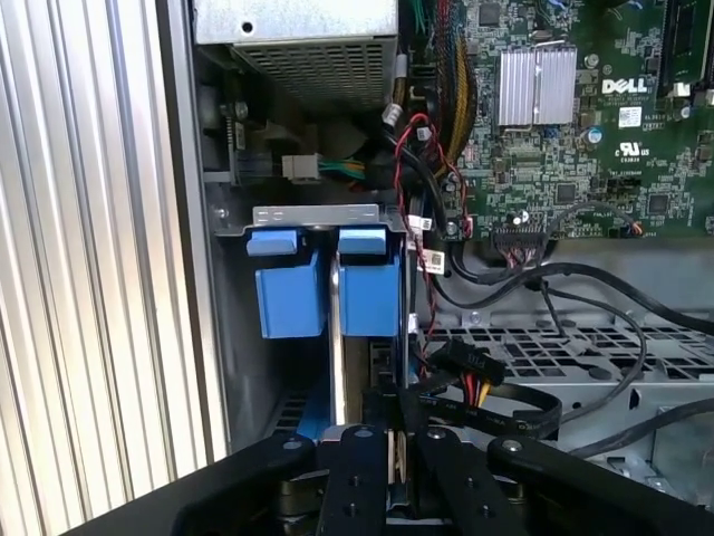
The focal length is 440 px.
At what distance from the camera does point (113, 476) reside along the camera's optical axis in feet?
1.18

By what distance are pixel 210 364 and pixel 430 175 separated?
0.413 feet

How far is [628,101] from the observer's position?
10.40 inches

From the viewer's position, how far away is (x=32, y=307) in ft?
1.11

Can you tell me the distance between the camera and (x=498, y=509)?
0.08m

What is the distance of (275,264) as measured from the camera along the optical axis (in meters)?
0.16

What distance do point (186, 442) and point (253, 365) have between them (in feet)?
0.64

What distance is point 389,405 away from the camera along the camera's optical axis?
0.15 metres

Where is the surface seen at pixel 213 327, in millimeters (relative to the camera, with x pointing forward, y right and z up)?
(153, -50, -19)

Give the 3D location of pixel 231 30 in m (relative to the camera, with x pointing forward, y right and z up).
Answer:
(0.134, -0.039, 0.074)

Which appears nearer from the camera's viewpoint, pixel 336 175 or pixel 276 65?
pixel 276 65

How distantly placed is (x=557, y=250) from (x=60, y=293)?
0.36m

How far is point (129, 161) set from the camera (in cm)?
30.8

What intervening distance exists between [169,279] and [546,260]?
0.883ft

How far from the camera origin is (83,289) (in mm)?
332

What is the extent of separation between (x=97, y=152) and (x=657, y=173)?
14.71 inches

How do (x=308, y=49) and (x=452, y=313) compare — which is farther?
(x=452, y=313)

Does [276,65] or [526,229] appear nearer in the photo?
[276,65]

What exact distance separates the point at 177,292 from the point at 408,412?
0.25 metres

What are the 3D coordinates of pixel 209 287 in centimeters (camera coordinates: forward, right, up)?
(15.0, -5.1, -0.5)

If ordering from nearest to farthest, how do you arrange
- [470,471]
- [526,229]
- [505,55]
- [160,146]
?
[470,471]
[505,55]
[526,229]
[160,146]

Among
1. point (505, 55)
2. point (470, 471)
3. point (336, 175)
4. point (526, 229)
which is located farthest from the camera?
point (526, 229)

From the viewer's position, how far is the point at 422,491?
4.05 inches
